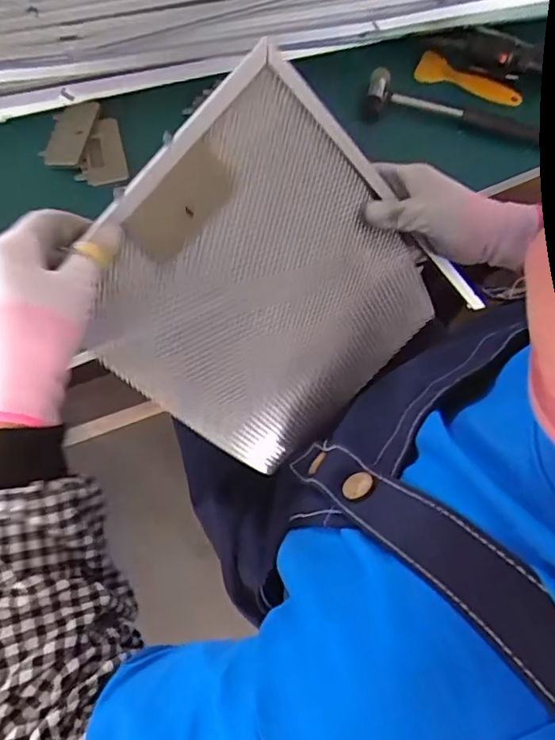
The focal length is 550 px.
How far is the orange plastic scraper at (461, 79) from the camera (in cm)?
62.0
